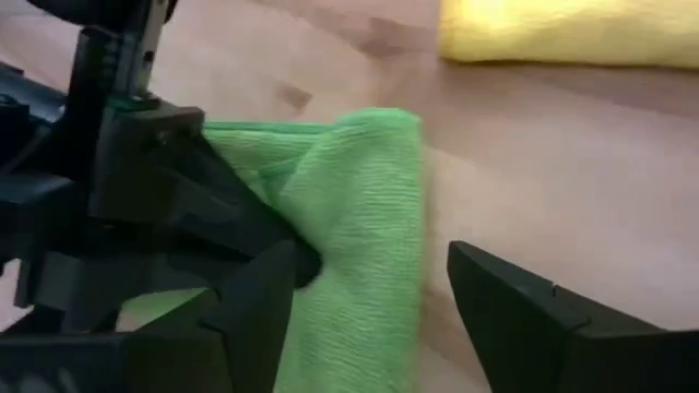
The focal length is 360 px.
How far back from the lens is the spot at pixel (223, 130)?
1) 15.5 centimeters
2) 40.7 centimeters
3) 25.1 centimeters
1)
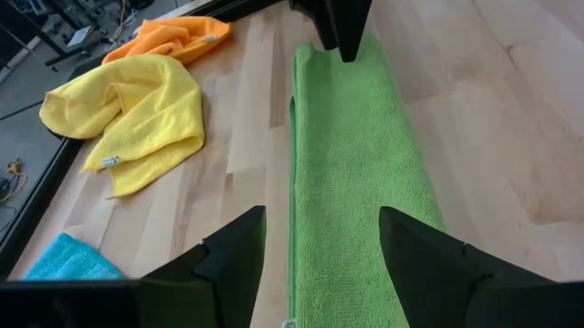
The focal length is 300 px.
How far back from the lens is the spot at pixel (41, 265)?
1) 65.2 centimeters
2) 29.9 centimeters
2)
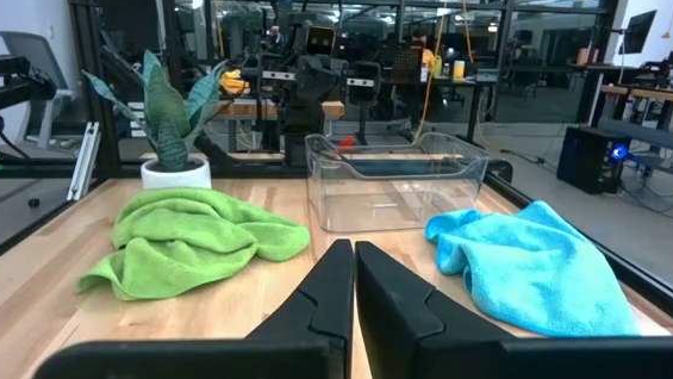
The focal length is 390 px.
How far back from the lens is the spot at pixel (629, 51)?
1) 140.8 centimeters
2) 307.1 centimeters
2)
